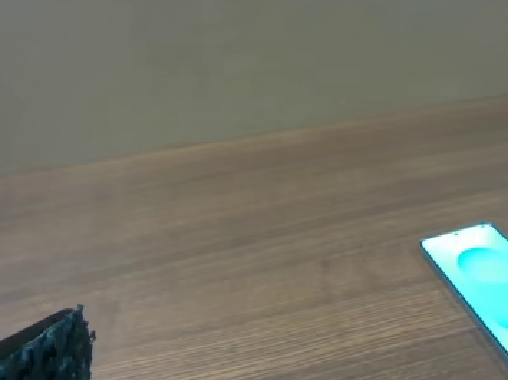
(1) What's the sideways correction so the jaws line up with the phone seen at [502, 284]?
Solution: 137 mm right
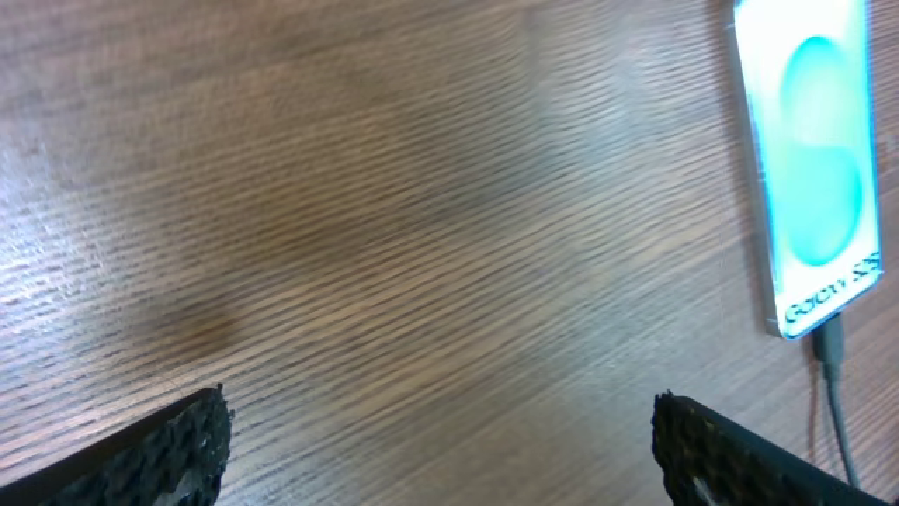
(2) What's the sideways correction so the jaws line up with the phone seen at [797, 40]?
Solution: 131 mm right
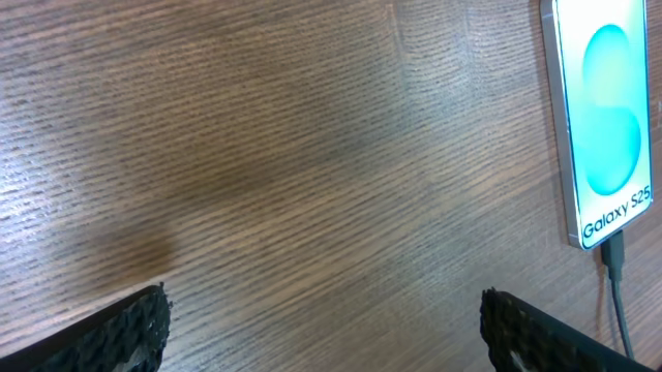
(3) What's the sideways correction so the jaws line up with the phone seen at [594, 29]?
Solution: 133 mm right
